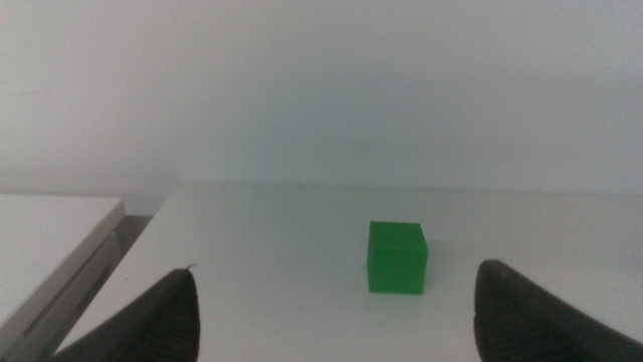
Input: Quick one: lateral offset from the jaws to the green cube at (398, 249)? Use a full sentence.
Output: The off-center distance of the green cube at (398, 249) from the gripper centerline is 6.6 centimeters right.
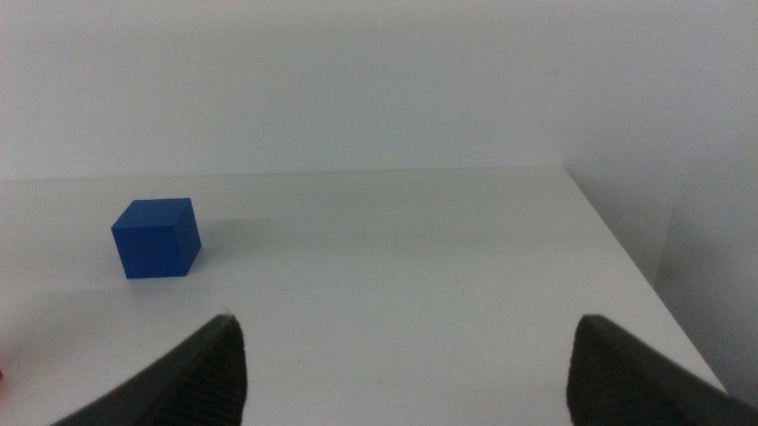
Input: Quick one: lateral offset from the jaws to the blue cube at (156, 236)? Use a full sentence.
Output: The off-center distance of the blue cube at (156, 236) from the gripper centerline is 18.7 centimeters left.
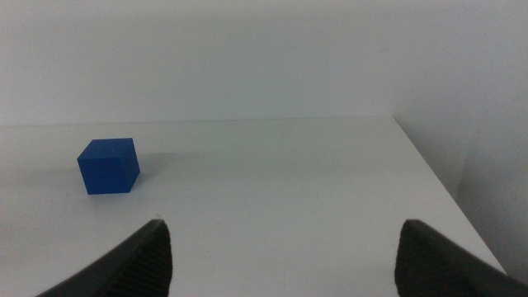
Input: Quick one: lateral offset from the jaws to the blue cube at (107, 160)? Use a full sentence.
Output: The off-center distance of the blue cube at (107, 160) from the gripper centerline is 18.7 centimeters left.
